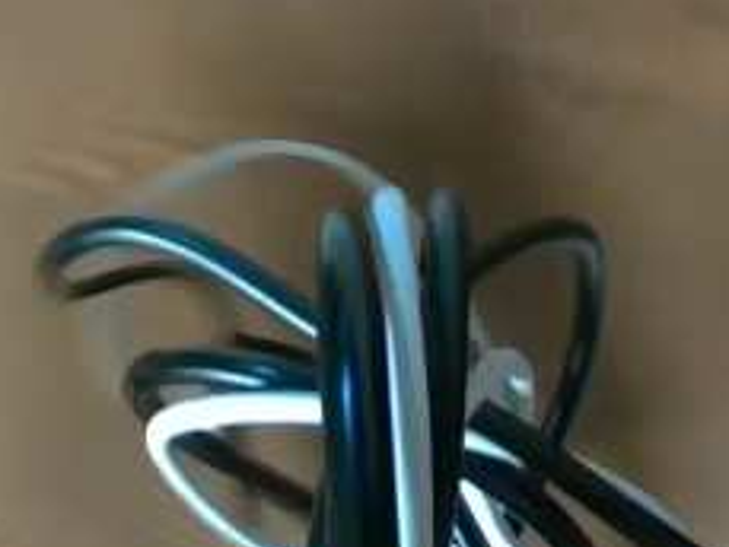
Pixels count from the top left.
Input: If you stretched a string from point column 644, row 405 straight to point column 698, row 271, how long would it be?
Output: The straight-line distance between point column 644, row 405 and point column 698, row 271 is 0.033 m.
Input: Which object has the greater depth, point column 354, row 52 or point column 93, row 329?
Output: Between point column 354, row 52 and point column 93, row 329, the object deeper in the scene is point column 93, row 329.
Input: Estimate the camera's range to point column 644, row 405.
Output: Measured from the camera, point column 644, row 405 is 0.240 m away.
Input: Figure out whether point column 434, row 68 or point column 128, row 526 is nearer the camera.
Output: Between point column 434, row 68 and point column 128, row 526, the nearer to the camera turns out to be point column 434, row 68.
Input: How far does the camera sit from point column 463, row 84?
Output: The camera sees point column 463, row 84 at a depth of 0.300 m.
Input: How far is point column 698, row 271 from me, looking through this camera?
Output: Point column 698, row 271 is at a depth of 0.234 m.
